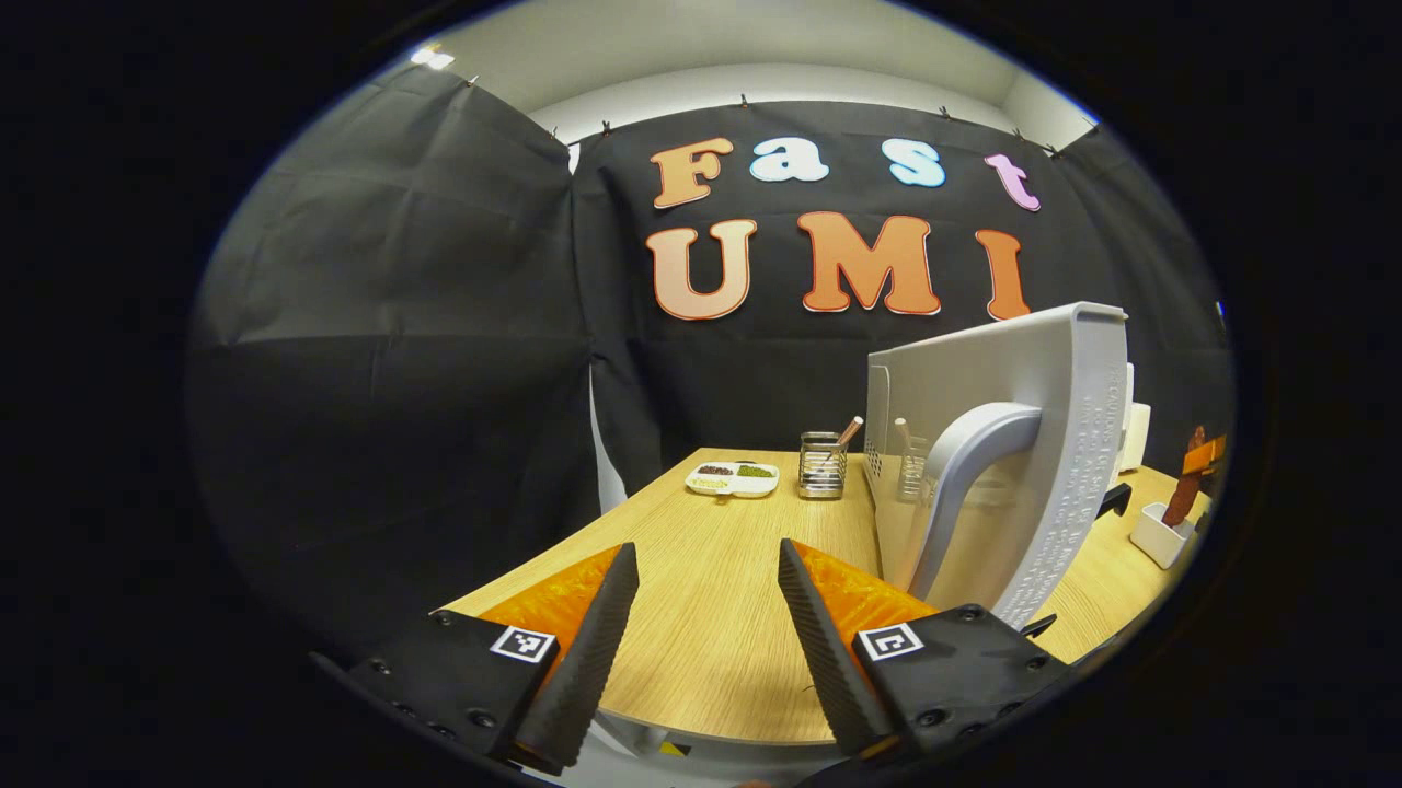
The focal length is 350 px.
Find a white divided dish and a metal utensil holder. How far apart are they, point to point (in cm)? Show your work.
White divided dish: at (737, 485), depth ≈ 59.9 cm
Metal utensil holder: at (819, 450), depth ≈ 55.9 cm
Gap in the image plane ≈ 15.5 cm
Depth gap = 59.9 − 55.9 = 4.0 cm
Straight-line distance = √(gap in the image plane² + depth gap²) = √(15.5² + 4.0²) = 16.0 cm
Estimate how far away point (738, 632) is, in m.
0.231
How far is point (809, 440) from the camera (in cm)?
59.8
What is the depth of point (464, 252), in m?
0.599
